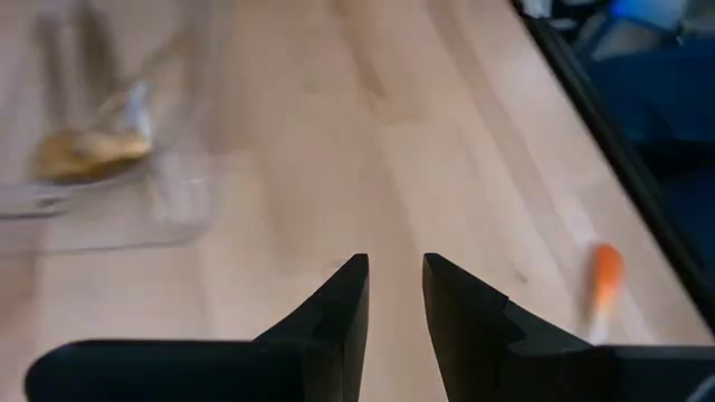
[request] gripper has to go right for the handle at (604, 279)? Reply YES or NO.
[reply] YES
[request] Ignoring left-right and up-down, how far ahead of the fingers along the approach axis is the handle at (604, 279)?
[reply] 12.0 cm more.
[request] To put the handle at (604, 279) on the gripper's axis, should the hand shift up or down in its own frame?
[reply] It's down.
